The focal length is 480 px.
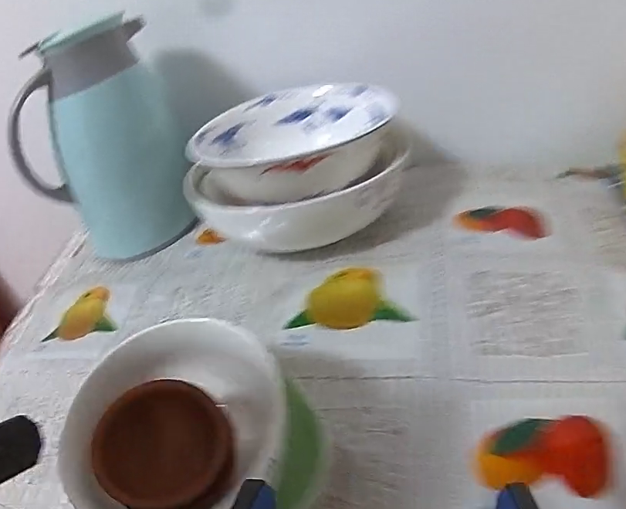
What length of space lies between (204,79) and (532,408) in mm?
457

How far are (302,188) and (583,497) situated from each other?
0.933 ft

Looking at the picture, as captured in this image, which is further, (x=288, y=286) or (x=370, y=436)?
(x=288, y=286)

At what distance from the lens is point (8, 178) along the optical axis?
58.9cm

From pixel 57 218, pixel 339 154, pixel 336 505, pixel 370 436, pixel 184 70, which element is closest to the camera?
pixel 336 505

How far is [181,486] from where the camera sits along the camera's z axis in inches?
7.46

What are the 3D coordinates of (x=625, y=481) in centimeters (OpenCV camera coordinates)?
(17.1, 11.7, 19.7)

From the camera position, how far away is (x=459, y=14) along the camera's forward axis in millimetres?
428

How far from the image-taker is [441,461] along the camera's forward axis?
0.233 meters

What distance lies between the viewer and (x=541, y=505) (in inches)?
7.86

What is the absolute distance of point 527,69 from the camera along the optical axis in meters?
0.444

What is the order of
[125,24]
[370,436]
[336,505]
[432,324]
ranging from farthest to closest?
[125,24], [432,324], [370,436], [336,505]

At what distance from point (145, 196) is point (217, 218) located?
11.4cm

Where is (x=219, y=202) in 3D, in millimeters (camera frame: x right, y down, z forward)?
(-79, -46, 401)

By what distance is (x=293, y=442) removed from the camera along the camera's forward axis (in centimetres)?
20.8

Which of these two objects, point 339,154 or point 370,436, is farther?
point 339,154

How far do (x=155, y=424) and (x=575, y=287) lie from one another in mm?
305

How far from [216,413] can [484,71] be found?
42.5 cm

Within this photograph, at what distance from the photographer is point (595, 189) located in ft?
1.443

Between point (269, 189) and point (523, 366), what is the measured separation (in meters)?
0.223

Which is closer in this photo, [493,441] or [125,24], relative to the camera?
[493,441]

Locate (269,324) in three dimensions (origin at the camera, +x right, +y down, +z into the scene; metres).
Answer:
(-0.032, 0.049, 0.338)

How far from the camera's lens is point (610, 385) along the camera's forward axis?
251 mm
